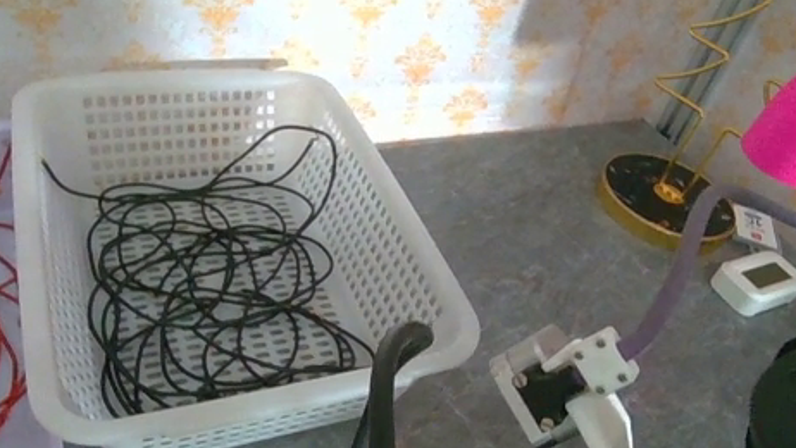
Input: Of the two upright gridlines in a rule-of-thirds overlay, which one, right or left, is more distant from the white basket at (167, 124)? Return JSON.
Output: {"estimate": "right"}
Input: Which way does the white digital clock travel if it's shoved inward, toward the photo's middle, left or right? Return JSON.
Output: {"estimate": "left"}
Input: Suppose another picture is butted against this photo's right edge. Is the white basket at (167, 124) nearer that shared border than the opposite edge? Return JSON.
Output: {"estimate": "no"}
